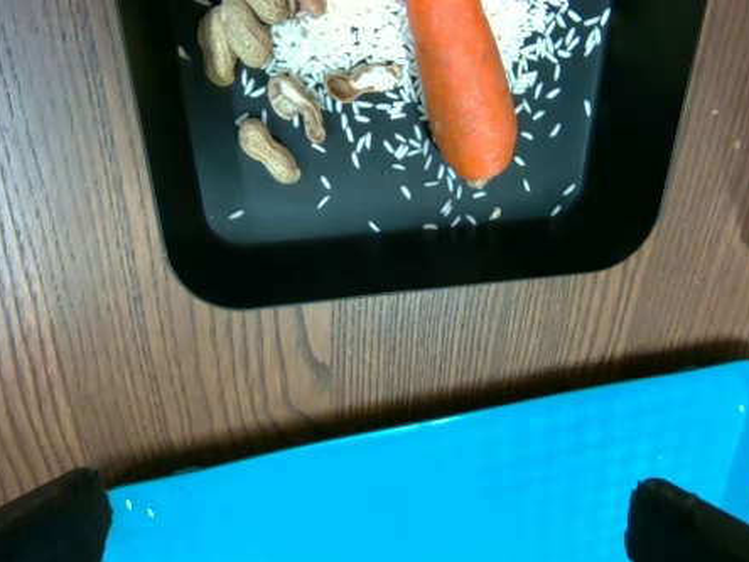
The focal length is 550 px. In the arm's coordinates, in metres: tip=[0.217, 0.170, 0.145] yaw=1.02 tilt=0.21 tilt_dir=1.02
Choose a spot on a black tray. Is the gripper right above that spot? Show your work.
Black tray: pixel (302, 253)
Going straight down, the gripper lands at: (292, 229)
Error right in the picture: about 0.004 m
Error up in the picture: about -0.010 m
Picture right, in the arm's axes = (cos(yaw), sin(yaw)) = (cos(1.02), sin(1.02)) = (0.523, 0.852)
Picture up, in the arm's axes = (-sin(yaw), cos(yaw)) = (-0.852, 0.523)
Move = error right * picture right + error up * picture up = 0.004 * (0.523, 0.852) + (-0.010) * (-0.852, 0.523) = (0.011, -0.002) m
Target = tip + move = (0.217, 0.170) + (0.011, -0.002) = (0.228, 0.168) m
Distance to move = sqrt(0.011^2 + (-0.002)^2) = 0.011 m
Lined up (within 0.02 m)? 0.011 < 0.02, so yes
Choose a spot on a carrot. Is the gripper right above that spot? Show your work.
Carrot: pixel (463, 73)
Going straight down, the gripper lands at: (292, 229)
Error right in the picture: about 0.060 m
Error up in the picture: about 0.061 m
Picture right, in the arm's axes = (cos(yaw), sin(yaw)) = (cos(1.02), sin(1.02)) = (0.523, 0.852)
Picture up, in the arm's axes = (-sin(yaw), cos(yaw)) = (-0.852, 0.523)
Move = error right * picture right + error up * picture up = 0.060 * (0.523, 0.852) + 0.061 * (-0.852, 0.523) = (-0.021, 0.083) m
Target = tip + move = (0.217, 0.170) + (-0.021, 0.083) = (0.196, 0.253) m
Distance to move = sqrt((-0.021)^2 + 0.083^2) = 0.086 m
Lined up (within 0.02 m)? 0.086 >= 0.02, so no
